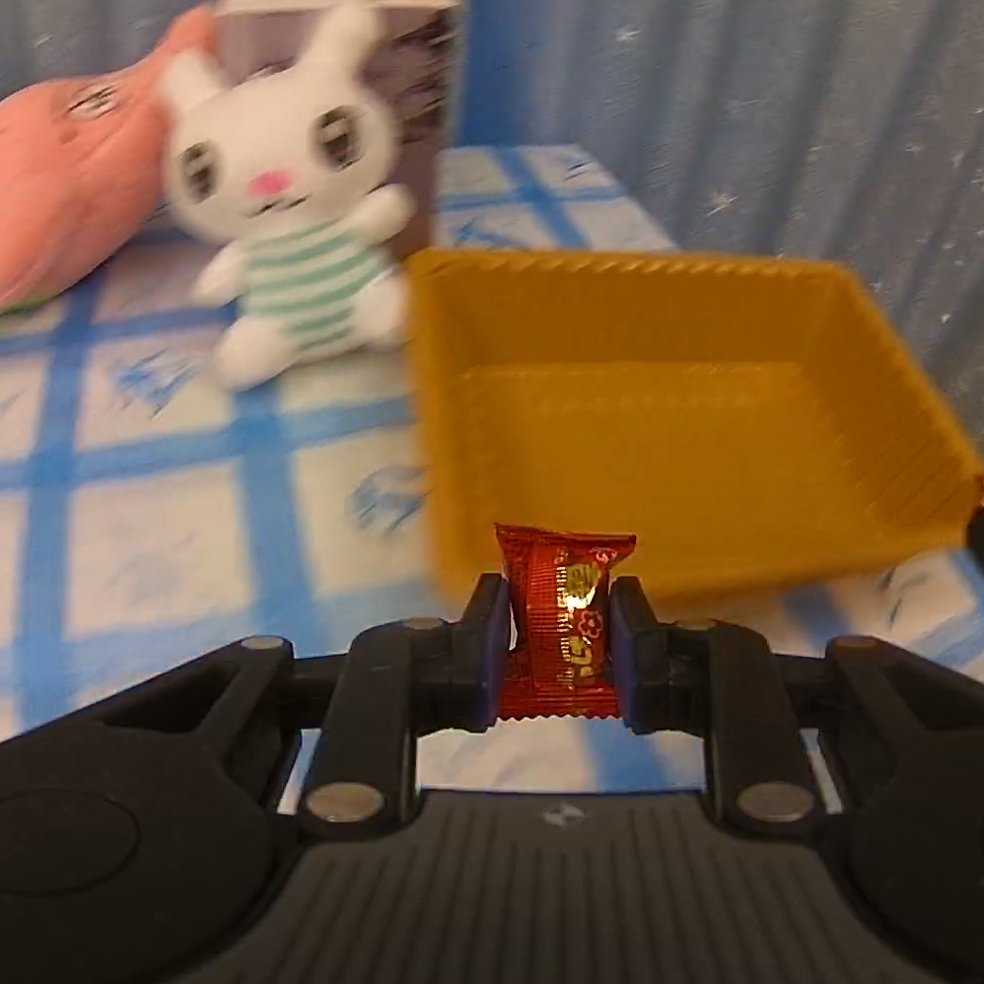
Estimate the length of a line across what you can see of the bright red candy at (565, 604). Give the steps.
Actual size ≈ 3.7 cm
Opposite edges: (565, 532), (565, 716)
Size in pixels = 716 − 532 = 184 px
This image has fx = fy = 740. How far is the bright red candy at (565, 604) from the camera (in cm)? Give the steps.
Depth = focal length × actual size / size in pixels = 740 × 3.7 / 184 = 14.9 cm
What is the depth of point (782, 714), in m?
0.076
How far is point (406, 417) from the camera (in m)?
0.386
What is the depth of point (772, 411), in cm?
43.6
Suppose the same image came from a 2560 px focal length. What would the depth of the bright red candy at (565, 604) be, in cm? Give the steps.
Depth = focal length × actual size / size in pixels = 2560 × 3.7 / 184 = 51.5 cm
